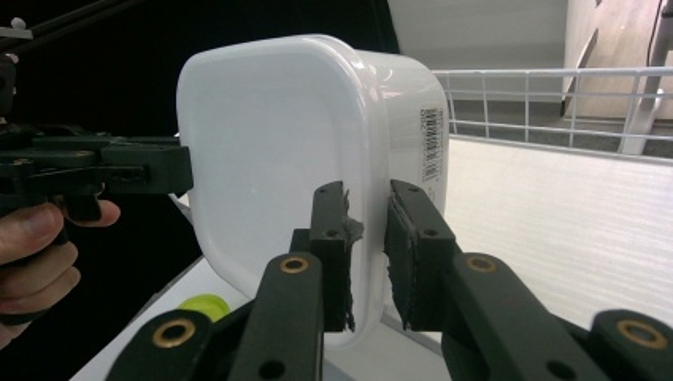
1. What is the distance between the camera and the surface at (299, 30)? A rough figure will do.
Somewhere near 1413 mm.
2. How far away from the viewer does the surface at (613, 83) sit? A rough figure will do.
1542 mm, roughly.
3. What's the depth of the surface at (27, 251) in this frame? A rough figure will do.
Roughly 168 mm from the viewpoint.
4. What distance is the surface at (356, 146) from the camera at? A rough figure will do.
Maybe 99 mm.
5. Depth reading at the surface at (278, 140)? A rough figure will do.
143 mm or so.
